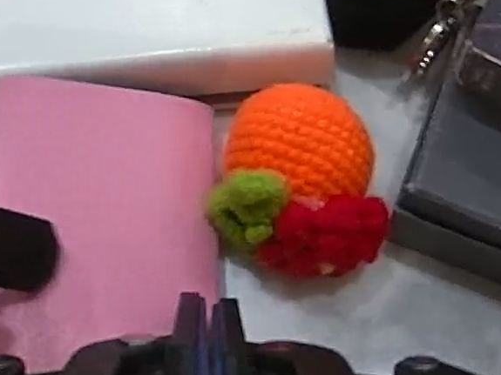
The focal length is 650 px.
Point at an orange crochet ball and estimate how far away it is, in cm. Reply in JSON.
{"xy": [301, 132], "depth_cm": 17.0}
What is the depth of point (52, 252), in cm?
15.0
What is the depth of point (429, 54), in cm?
20.8
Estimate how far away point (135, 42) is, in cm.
19.6
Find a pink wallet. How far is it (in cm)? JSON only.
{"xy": [118, 167], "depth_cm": 17.3}
